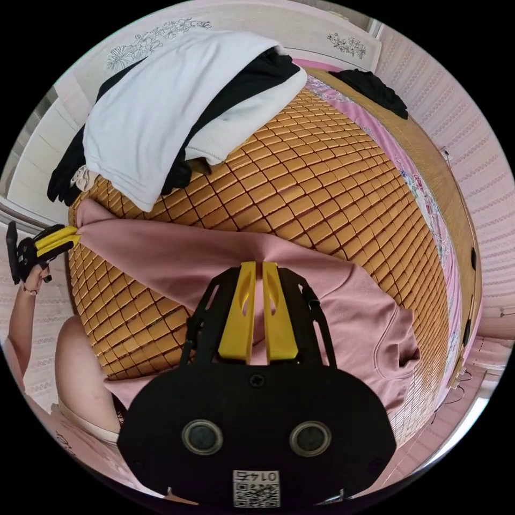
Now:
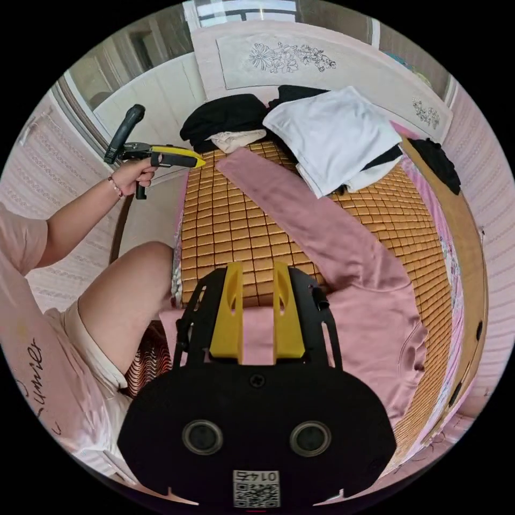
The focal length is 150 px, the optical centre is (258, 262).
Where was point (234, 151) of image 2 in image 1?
[94, 183]
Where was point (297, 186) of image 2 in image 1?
hidden
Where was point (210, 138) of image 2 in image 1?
[73, 182]
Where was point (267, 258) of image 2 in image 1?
[136, 314]
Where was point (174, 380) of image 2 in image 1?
on the gripper
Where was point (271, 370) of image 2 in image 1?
on the gripper
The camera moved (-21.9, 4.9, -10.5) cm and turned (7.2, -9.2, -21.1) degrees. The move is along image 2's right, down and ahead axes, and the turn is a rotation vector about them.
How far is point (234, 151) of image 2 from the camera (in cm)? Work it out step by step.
Match in image 1: (94, 183)
Lens distortion: too large to triangulate
Depth by eye ≈ 41.4 cm
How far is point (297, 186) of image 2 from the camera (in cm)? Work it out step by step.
Match in image 1: hidden, so can't triangulate
Depth by eye ≈ 37.3 cm
